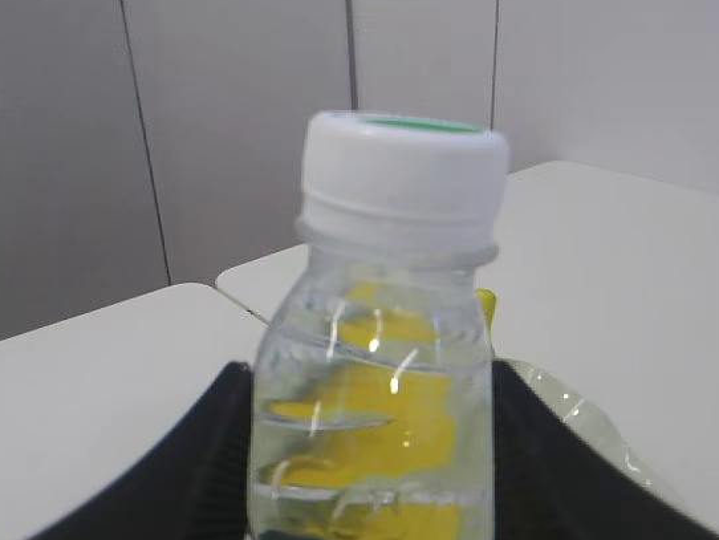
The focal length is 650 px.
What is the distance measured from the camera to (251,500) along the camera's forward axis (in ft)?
0.343

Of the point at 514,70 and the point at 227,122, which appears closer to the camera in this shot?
the point at 514,70

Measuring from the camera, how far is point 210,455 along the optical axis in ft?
0.283

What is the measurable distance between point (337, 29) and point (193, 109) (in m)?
0.314

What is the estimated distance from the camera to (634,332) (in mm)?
536

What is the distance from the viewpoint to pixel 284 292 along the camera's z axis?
62.1cm

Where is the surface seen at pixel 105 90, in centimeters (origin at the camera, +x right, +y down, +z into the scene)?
(-40.5, -28.6, 103.8)

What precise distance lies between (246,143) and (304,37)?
0.223m

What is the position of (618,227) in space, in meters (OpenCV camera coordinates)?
(0.296, -0.049, 0.742)

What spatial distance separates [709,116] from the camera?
796mm

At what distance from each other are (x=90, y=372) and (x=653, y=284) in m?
0.496

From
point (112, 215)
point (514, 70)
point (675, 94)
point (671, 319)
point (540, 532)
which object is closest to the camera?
point (540, 532)

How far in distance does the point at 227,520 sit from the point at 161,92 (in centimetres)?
110.2

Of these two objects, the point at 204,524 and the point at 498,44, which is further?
the point at 498,44

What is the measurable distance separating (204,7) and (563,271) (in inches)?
29.95

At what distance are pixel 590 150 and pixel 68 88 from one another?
79.3 cm

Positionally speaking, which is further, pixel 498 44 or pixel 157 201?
pixel 157 201

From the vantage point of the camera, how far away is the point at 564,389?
37.7 centimetres

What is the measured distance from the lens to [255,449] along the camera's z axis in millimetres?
105

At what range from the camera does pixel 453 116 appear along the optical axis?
1113 millimetres

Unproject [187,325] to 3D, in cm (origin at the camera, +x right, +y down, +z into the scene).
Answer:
(-14.8, 4.8, 56.9)

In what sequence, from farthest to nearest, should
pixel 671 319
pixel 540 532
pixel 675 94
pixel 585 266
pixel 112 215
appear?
pixel 112 215
pixel 675 94
pixel 585 266
pixel 671 319
pixel 540 532

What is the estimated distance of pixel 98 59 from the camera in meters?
1.014
